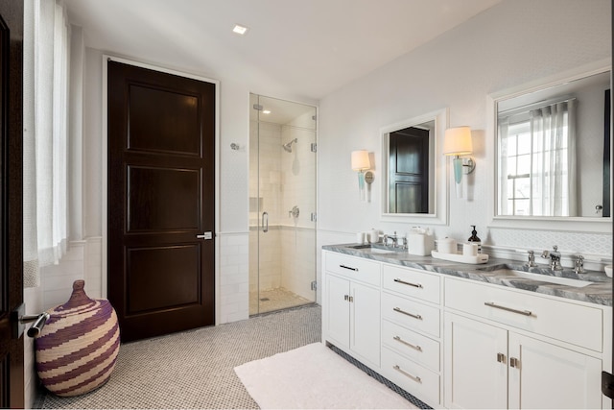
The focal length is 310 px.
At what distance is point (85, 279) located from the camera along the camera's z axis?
2.72 metres

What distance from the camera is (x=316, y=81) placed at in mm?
3484

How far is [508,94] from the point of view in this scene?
2090 mm

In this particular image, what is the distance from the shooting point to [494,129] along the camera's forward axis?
85.4 inches

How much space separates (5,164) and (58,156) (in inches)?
60.6

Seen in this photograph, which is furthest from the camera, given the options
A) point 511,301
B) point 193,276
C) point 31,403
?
point 193,276

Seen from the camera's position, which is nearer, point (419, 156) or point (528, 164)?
point (528, 164)

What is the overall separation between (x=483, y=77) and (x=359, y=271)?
1693 millimetres

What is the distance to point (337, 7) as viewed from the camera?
2189 millimetres

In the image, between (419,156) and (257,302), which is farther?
(257,302)

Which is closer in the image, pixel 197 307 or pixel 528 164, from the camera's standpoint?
pixel 528 164

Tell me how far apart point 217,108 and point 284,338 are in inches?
96.8

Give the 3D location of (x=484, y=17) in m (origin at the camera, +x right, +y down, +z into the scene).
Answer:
(1.27, -1.33, 2.23)

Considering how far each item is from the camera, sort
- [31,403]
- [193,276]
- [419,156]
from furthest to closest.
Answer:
[193,276] → [419,156] → [31,403]

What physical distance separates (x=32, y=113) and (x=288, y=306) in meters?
3.28

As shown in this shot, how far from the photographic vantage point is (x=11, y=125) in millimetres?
846

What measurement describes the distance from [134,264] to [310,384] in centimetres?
193

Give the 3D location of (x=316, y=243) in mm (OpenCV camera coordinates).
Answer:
(118, 495, 4047)

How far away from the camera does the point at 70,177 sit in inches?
99.4

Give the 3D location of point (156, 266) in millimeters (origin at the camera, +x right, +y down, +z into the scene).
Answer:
(-1459, 597, 3045)

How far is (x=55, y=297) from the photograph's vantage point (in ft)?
8.09

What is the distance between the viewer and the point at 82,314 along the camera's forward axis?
6.96 ft

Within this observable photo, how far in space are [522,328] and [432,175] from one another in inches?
54.3
